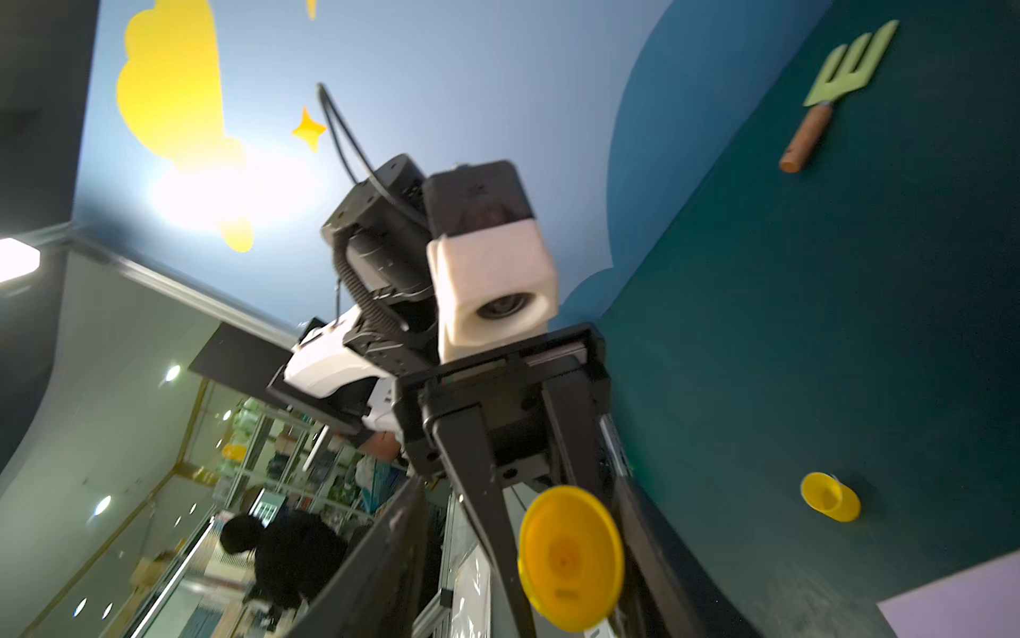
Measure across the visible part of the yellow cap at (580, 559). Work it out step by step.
Physical span ≈ 2.4 cm
Edge pixels: (519, 555), (623, 562)
Apparent span = sqrt((623 - 519)^2 + (562 - 555)^2) = 104 px
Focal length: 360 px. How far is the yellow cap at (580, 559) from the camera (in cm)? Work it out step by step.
Depth = focal length * physical span / apparent span = 360 * 2.4 / 104 = 8.3 cm
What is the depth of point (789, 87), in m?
0.528
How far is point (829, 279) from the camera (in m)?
0.357
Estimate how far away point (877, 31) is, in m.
0.434
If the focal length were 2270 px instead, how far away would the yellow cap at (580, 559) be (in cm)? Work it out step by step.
Depth = focal length * physical span / apparent span = 2270 * 2.4 / 104 = 52.4 cm
